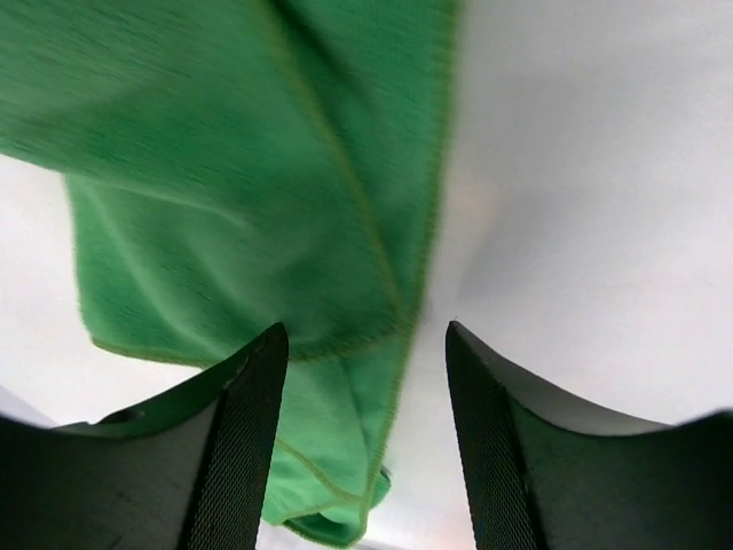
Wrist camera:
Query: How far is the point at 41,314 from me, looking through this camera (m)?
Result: 0.262 meters
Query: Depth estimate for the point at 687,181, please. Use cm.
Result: 10.4 centimeters
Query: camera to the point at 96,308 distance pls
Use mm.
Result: 156 millimeters
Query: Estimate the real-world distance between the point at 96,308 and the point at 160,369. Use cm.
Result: 12.5 centimeters
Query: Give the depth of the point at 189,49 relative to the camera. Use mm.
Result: 96 millimeters
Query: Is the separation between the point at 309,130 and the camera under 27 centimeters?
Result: yes
